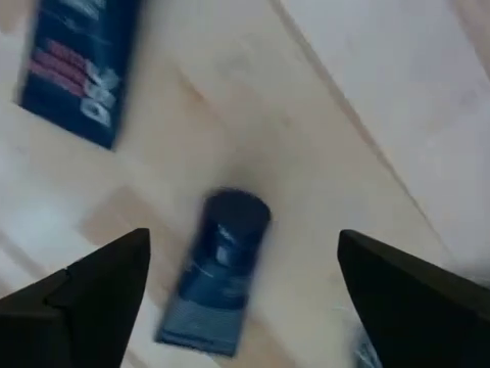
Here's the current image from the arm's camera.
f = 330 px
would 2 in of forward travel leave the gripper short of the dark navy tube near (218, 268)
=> no
